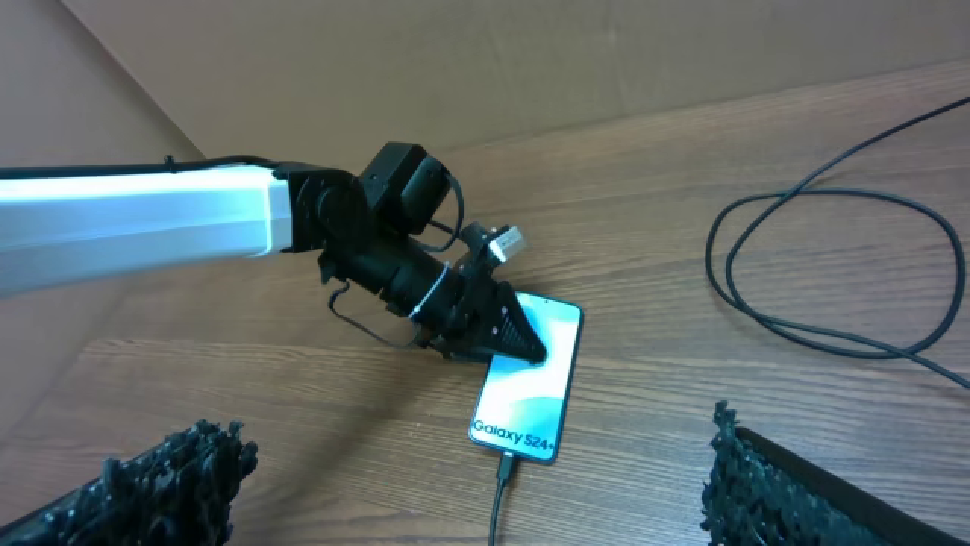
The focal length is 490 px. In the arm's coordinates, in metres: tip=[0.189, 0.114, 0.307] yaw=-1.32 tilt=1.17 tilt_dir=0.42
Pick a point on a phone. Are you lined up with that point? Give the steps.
Phone: at (520, 408)
Spot straight below the gripper: below the picture
Error right in the picture ≈ -0.083 m
Error up in the picture ≈ 0.155 m
Picture right, in the arm's axes = (cos(yaw), sin(yaw)) = (cos(-1.32), sin(-1.32)) = (0.248, -0.969)
Picture up, in the arm's axes = (-sin(yaw), cos(yaw)) = (0.969, 0.248)
Move = error right × picture right + error up × picture up = -0.083 × (0.248, -0.969) + 0.155 × (0.969, 0.248) = (0.130, 0.119) m
New position = tip + move = (0.189, 0.114) + (0.130, 0.119) = (0.319, 0.233) m
Length of the move = √(0.130² + 0.119²) = 0.176 m
Lined up (within 0.02 m)? 0.176 ≥ 0.02, so no
